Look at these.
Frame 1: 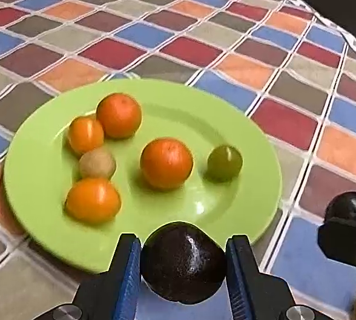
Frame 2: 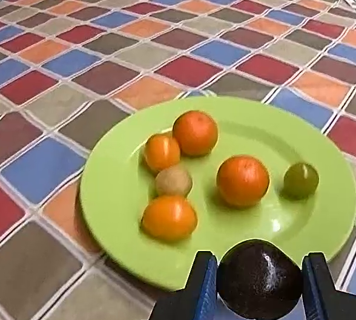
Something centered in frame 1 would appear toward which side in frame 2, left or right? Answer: right
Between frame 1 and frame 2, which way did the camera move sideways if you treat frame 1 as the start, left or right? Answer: left
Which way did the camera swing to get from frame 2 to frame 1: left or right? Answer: right
